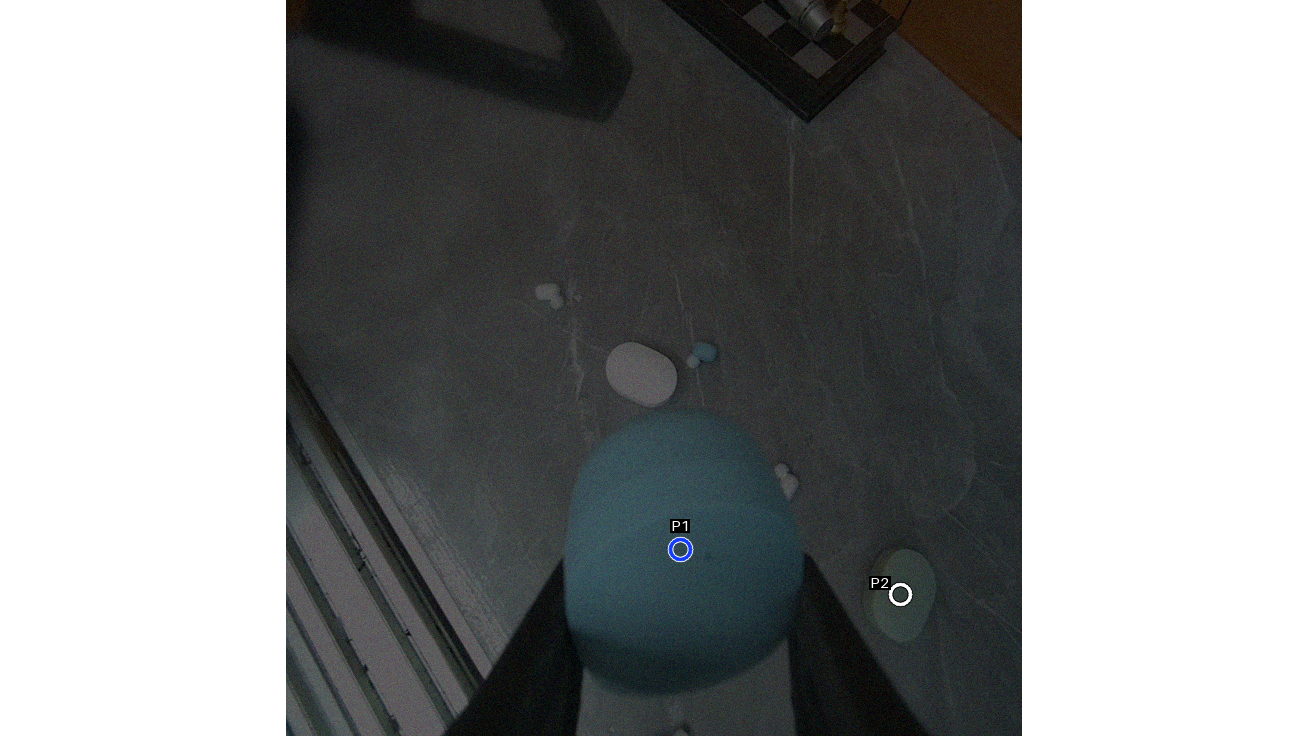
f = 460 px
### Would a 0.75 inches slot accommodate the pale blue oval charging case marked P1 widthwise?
no

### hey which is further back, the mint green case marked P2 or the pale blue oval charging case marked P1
mint green case

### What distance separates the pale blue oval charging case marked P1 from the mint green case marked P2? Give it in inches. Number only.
13.5

